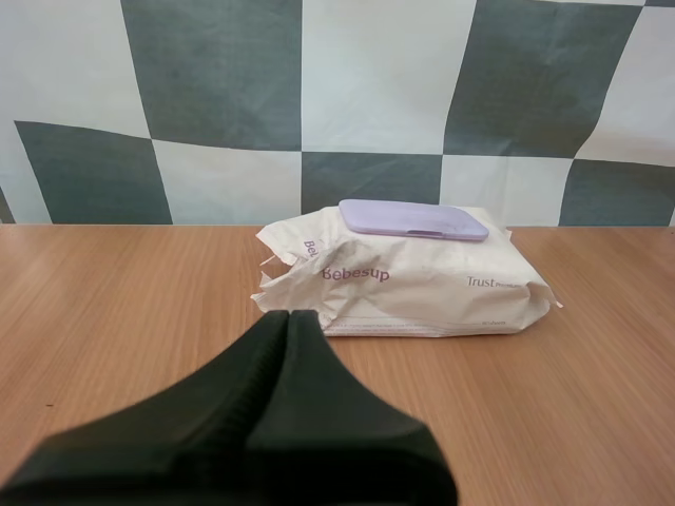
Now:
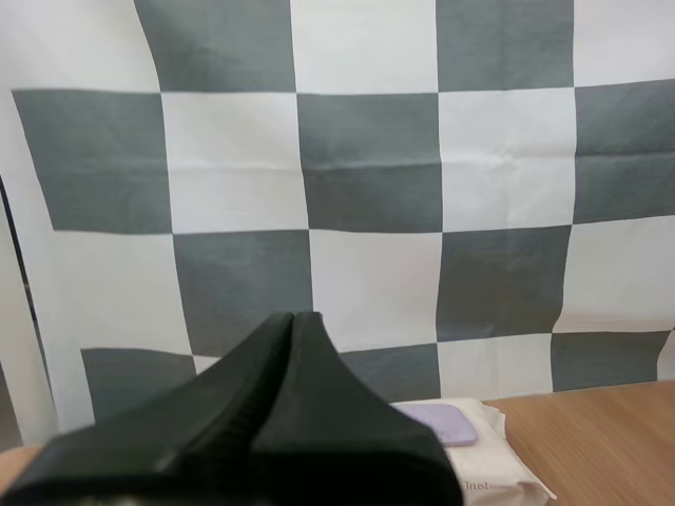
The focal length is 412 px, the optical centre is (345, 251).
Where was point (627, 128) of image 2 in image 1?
out of view
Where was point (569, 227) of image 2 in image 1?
[638, 9]
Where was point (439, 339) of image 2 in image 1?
[445, 151]
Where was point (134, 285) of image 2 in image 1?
[67, 32]
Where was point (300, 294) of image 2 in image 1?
[285, 74]
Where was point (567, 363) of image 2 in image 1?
[582, 195]
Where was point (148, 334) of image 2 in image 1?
[93, 107]
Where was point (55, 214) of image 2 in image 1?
out of view
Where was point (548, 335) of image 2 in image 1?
[569, 161]
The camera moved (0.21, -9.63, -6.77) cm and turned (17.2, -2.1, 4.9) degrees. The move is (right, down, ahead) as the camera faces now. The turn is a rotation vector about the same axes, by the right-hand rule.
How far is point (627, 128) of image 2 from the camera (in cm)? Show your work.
Same point in image 1: out of view, so can't triangulate
Estimated depth ≈ 45.8 cm
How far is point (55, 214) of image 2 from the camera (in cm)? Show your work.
Same point in image 1: out of view, so can't triangulate
Estimated depth ≈ 44.9 cm
